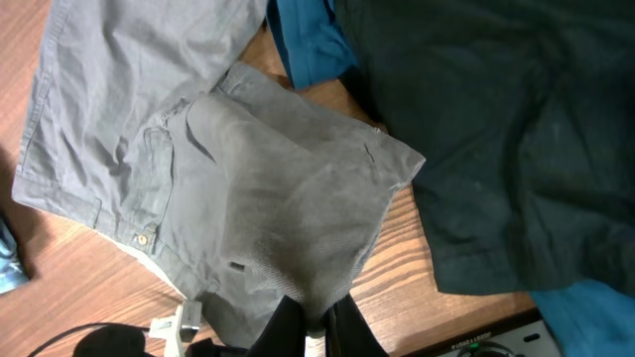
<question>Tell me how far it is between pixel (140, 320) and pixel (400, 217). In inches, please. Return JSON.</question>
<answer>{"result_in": 16.3}</answer>
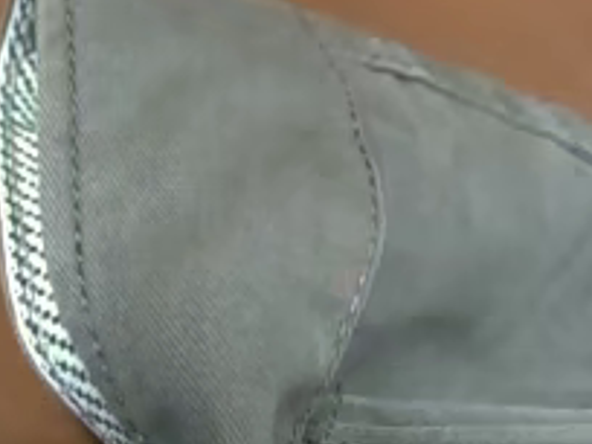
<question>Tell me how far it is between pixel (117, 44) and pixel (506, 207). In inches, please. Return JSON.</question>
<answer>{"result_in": 3.7}</answer>
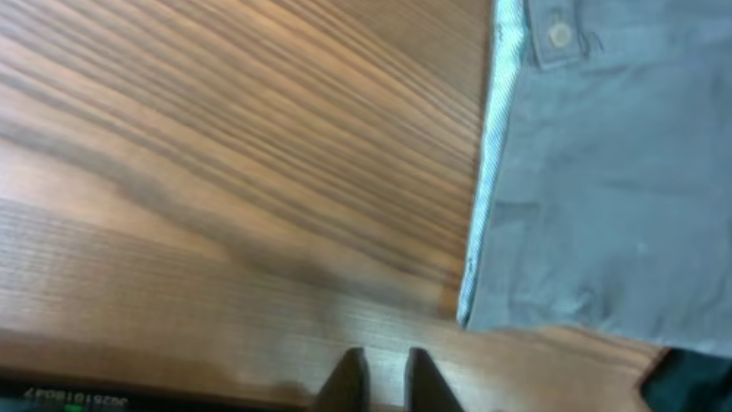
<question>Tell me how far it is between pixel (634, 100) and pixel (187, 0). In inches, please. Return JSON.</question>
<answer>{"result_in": 11.4}</answer>
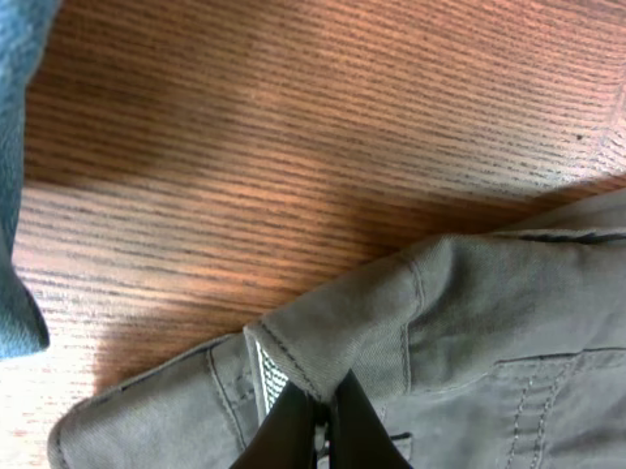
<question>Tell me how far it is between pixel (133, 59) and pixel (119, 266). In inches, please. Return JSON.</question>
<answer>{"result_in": 2.0}</answer>
